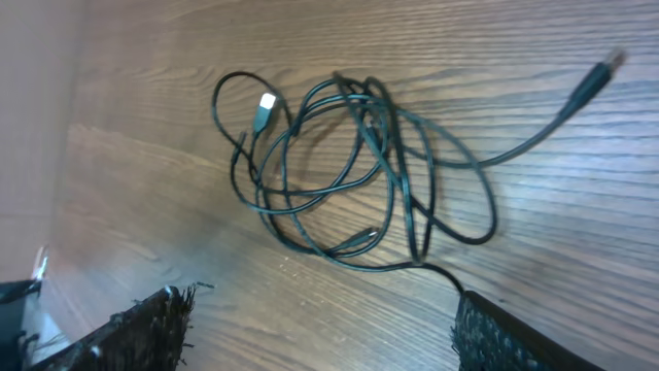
I need to know: is pixel <316, 242> nearer the camera than pixel <63, 238> is? Yes or no?
Yes

Ranking pixel <372, 106> and pixel <117, 27> by distance from the camera, which comes out farther?
That's pixel <117, 27>.

how far is pixel <226, 80> from pixel <372, 106> in real life
Report lengths in centimetres.
23.6 centimetres

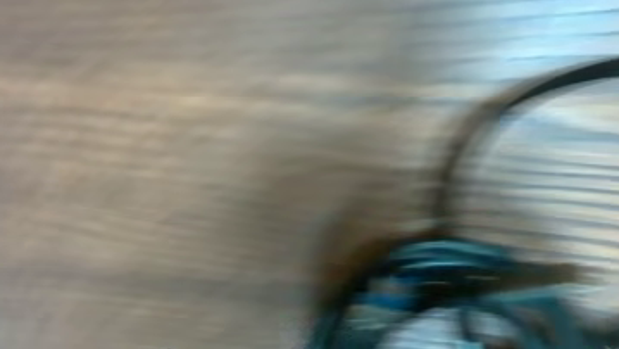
how far is pixel <443, 308> from pixel <418, 223> in real life
Report lengths in centimetres.
3.1 centimetres

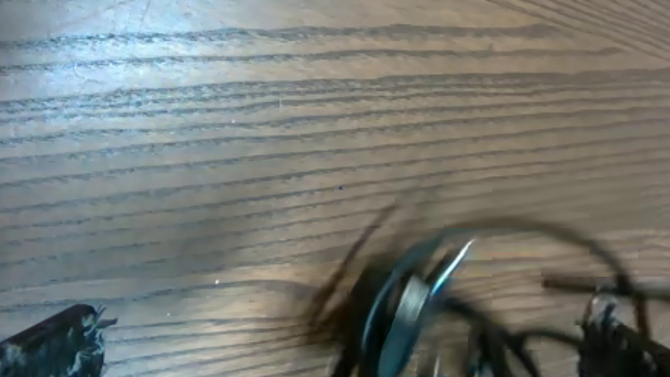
how far is pixel <351, 160> from pixel <506, 163> in real life
Report lengths in centimetres.
10.0 centimetres

